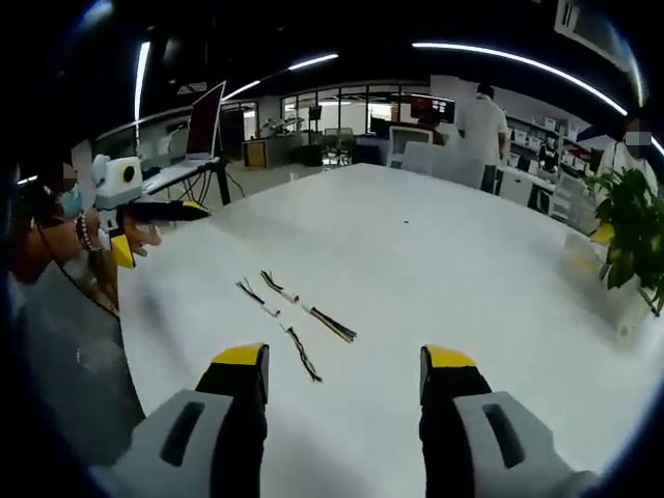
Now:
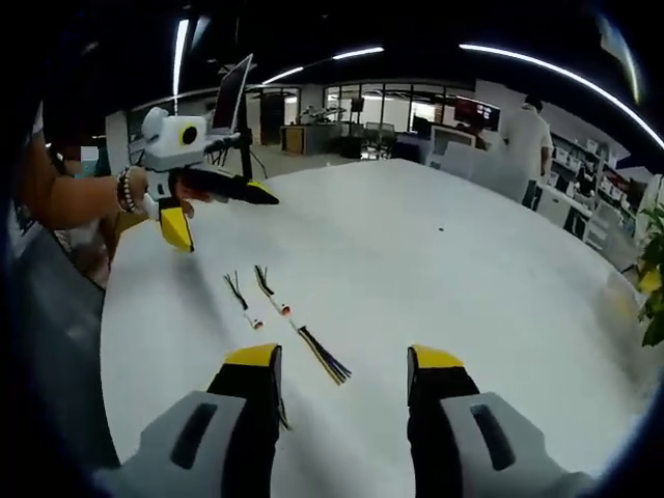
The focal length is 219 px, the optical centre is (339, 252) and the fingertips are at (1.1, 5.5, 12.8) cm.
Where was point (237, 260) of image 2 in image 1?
[241, 269]
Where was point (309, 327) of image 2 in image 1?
[316, 307]
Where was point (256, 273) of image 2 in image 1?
[264, 276]
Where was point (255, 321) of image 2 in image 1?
[274, 310]
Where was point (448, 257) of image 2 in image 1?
[419, 245]
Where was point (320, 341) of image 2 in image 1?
[327, 316]
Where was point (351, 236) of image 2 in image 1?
[331, 237]
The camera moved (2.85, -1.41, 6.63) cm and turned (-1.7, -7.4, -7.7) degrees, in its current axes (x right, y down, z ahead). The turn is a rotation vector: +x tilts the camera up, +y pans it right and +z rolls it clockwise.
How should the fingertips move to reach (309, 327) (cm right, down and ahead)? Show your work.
Same point in image 1: (316, 307)
Lens distortion: small
Corrected for the turn = (316, 307) rotated by (1.7, 7.4, 7.7) degrees = (338, 298)
Parallax in x = 338 - 309 = 29 px
Pixels from centre = 338 - 339 = -1 px
Depth = (focal length × move right - pixels from centre × move ahead) / parallax = (219 × 2.85 - (-1) × 6.63) / 29 = (624.15 - (-6.63)) / 29 = 630.78 / 29 = 21.8 cm
Right of the camera ≈ -3.1 cm
Down from the camera ≈ 7.9 cm
Offset = (right, down, depth) - fingertips = (-3.1, 7.9, 21.8) - (1.1, 5.5, 12.8) = (-4.2, 2.4, 9.0) cm
Between the fingers? no
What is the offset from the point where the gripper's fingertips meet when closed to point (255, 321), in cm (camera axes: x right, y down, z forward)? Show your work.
Same point in image 1: (274, 310)
Lens distortion: small
Corrected for the turn = (274, 310) rotated by (1.7, 7.4, 7.7) degrees = (298, 294)
Parallax in x = 298 - 255 = 43 px
Pixels from centre = 298 - 339 = -41 px
Depth = (focal length × move right - pixels from centre × move ahead) / parallax = (219 × 2.85 - (-41) × 6.63) / 43 = (624.15 - (-271.83)) / 43 = 895.98 / 43 = 20.8 cm
Right of the camera ≈ -8.7 cm
Down from the camera ≈ 7.2 cm
Offset = (right, down, depth) - fingertips = (-8.7, 7.2, 20.8) - (1.1, 5.5, 12.8) = (-9.8, 1.7, 8.0) cm
Between the fingers? no
